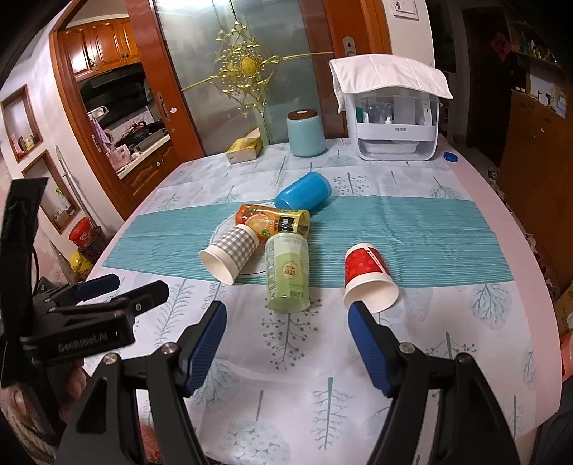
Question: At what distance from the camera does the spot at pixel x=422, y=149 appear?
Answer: 49.8 centimetres

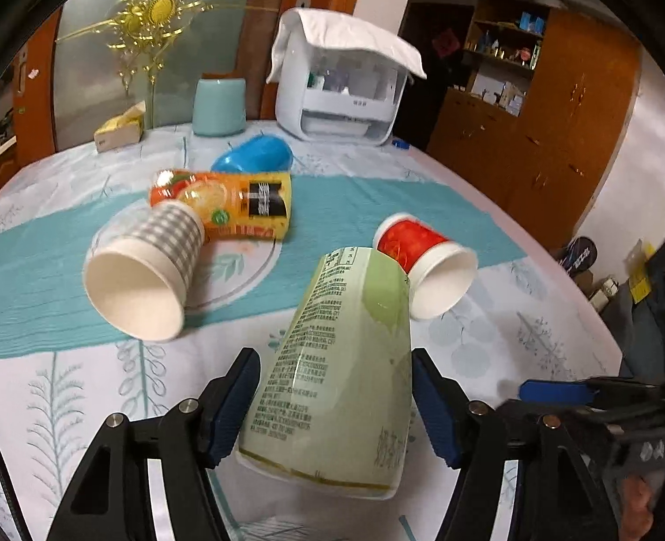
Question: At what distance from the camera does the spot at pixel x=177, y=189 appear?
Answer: 18.8 centimetres

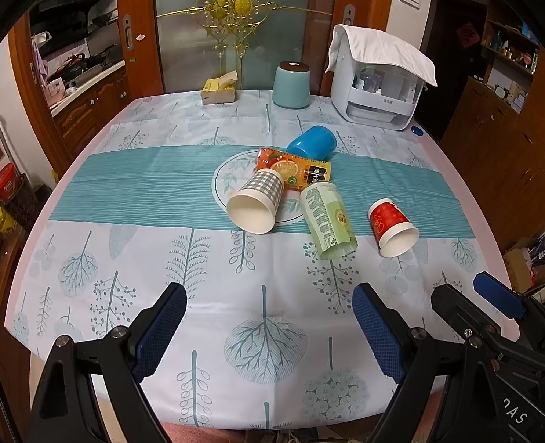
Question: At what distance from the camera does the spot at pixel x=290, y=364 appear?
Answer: 23.0 centimetres

